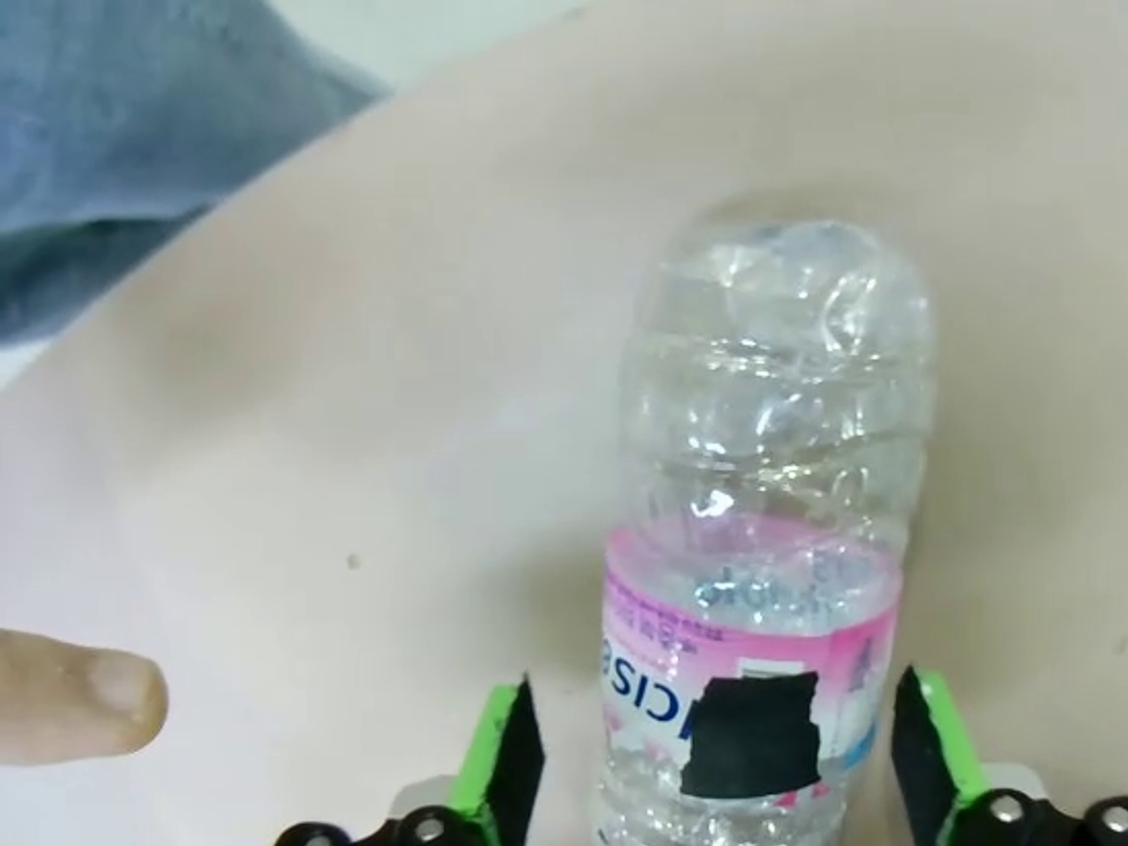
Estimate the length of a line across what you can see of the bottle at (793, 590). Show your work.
True size ≈ 4.8 cm
Edges: (606, 574), (897, 600)
Apparent size = √((897 - 606)² + (600 - 574)²) = 292 px
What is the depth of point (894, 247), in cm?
13.9
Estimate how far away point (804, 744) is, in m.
0.121
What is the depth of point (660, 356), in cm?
11.5
